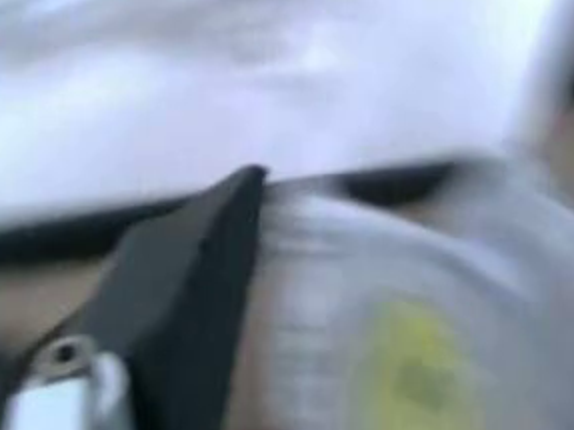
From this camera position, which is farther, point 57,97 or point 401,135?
point 401,135

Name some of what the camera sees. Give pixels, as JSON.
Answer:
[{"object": "garbage bag", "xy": [431, 427]}]

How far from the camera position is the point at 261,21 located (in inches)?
19.12

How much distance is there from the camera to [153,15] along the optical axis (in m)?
0.473

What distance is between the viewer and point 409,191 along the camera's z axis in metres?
0.719

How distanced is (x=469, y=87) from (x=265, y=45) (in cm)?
27.3

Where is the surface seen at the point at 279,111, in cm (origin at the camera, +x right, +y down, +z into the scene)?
(-0.4, -7.0, 59.6)

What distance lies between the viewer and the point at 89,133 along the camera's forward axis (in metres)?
0.534

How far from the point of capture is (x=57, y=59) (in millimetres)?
482

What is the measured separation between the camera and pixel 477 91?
2.241 ft

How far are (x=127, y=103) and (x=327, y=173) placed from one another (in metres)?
0.210

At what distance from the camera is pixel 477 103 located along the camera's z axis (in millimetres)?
693

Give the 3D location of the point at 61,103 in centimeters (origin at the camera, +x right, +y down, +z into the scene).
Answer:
(-16.3, -6.2, 50.9)

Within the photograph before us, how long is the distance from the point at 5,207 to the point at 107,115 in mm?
96

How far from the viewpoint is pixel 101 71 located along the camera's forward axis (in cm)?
50.1

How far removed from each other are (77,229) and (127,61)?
0.433ft
